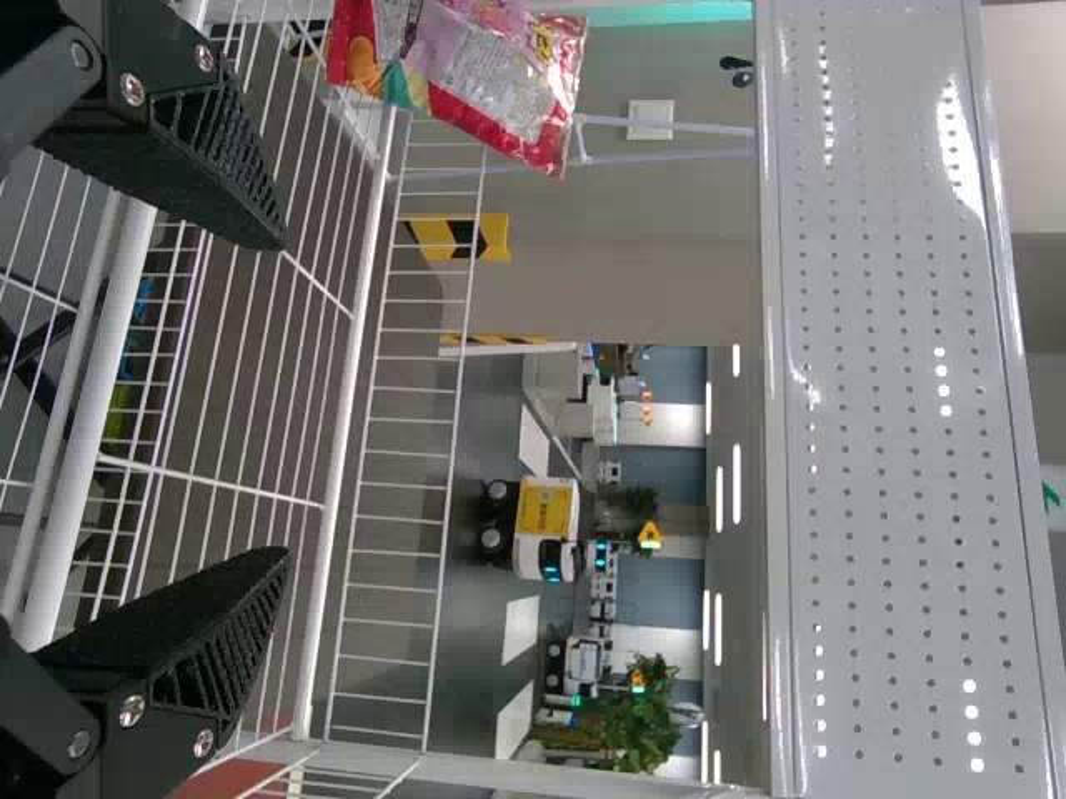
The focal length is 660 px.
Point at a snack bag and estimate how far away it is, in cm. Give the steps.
Pixel: (490, 67)
Edge pixels: (330, 38), (574, 98)
Span in the image = sqrt((574 - 330)^2 + (98 - 38)^2) = 251 px
Physical span: about 21.6 cm
Distance from the camera = focal length * physical span / span in the image = 660 * 21.6 / 251 = 56.8 cm
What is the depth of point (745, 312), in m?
2.042
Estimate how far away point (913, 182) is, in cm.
54.0
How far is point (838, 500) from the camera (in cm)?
48.2
